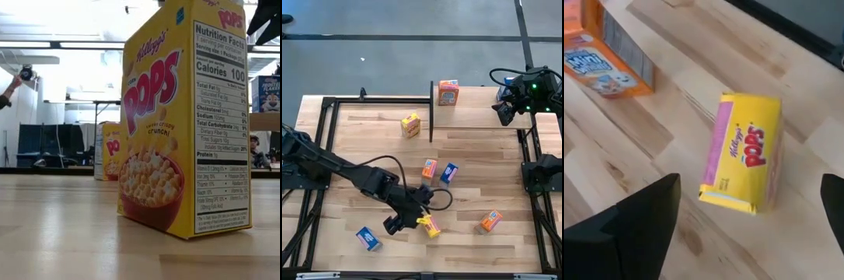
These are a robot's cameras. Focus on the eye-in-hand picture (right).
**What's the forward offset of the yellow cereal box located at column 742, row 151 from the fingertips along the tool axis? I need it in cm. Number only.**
4.4

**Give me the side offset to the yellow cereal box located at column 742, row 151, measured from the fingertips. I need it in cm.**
0.4 left

